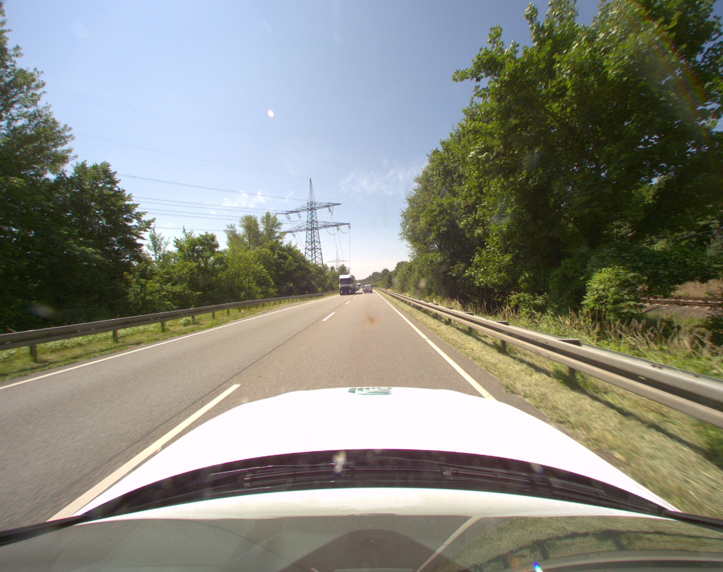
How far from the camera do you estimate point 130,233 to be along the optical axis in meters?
16.3

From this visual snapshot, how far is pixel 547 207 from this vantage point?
933 cm

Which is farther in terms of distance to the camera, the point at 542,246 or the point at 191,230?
the point at 191,230

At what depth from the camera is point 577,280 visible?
9.48 metres

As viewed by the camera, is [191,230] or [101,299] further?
[191,230]

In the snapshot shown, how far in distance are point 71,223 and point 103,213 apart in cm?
158

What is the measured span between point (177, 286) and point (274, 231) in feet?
118

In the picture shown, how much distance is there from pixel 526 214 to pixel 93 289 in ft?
68.8

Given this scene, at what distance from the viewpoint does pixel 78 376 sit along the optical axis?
191 inches

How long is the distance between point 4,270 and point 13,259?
1.48 m

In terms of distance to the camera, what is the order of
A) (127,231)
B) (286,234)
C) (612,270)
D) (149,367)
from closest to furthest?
(149,367) → (612,270) → (127,231) → (286,234)

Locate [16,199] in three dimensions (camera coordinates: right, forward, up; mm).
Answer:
(-14782, 11434, 3528)

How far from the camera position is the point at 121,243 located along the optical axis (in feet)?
54.3

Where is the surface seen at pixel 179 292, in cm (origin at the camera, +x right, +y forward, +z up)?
(-1366, 1977, -60)

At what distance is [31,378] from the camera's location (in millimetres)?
4936

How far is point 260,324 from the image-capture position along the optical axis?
11.4 meters

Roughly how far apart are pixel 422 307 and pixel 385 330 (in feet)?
17.7

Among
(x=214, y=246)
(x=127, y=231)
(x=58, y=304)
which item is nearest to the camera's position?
(x=58, y=304)

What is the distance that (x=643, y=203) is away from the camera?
8.19 meters

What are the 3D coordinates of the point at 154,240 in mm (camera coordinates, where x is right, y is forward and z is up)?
(-17880, 22793, 3612)

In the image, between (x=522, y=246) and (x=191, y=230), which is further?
(x=191, y=230)

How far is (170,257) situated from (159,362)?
22401 mm

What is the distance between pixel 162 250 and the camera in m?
23.0
